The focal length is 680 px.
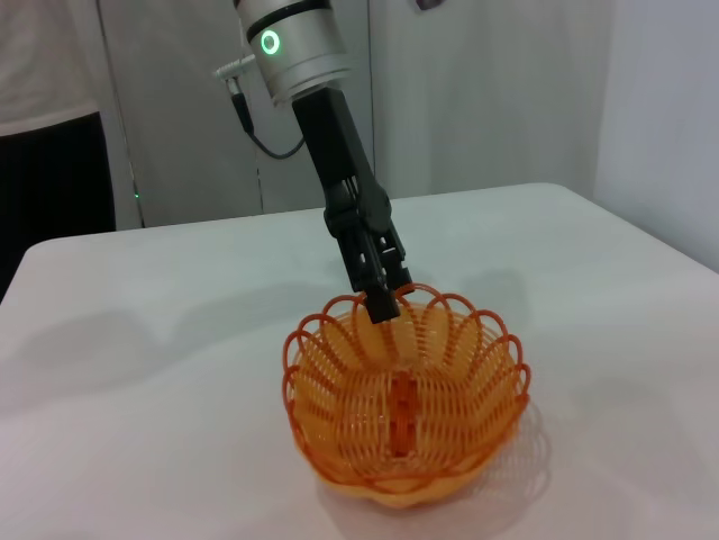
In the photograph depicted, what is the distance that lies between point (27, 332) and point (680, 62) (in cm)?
54.8

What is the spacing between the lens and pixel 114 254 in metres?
0.56

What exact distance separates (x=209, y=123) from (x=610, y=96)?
0.88 m

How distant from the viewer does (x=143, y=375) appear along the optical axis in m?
0.41

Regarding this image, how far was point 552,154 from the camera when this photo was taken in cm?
78.2

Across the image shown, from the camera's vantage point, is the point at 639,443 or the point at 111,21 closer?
the point at 639,443

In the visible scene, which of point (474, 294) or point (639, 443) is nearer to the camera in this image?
point (639, 443)

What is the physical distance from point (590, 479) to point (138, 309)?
1.034 ft

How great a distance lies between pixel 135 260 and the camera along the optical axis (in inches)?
21.75

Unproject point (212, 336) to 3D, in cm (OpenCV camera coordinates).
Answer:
(-10.1, 4.3, 44.6)

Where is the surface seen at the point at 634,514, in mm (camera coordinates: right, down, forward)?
(120, 109, 310)

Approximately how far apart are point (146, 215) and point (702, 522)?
51.06 inches

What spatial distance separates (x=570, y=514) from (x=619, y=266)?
0.28 m

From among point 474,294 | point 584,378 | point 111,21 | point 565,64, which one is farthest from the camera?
point 111,21

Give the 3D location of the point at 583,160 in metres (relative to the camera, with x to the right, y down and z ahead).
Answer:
(0.230, -0.118, 0.728)

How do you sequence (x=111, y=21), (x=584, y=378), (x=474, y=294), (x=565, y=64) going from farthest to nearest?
(x=111, y=21)
(x=565, y=64)
(x=474, y=294)
(x=584, y=378)

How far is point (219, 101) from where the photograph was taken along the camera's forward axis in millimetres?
1327

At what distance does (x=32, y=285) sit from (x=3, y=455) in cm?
19.9

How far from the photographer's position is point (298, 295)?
49.8 centimetres

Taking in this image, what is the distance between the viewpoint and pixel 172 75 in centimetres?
129.4

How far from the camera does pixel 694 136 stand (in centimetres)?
57.5

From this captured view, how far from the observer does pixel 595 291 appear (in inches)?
19.81
